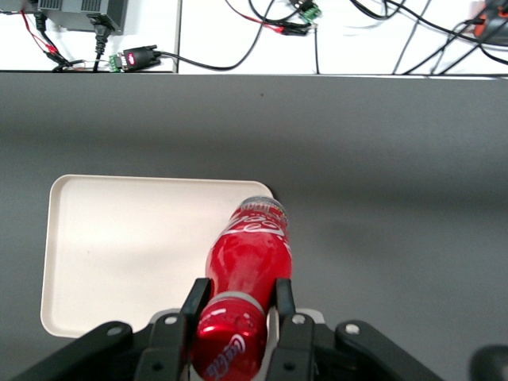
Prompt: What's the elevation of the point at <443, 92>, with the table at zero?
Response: 0.000 m

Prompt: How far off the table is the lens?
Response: 0.487 m

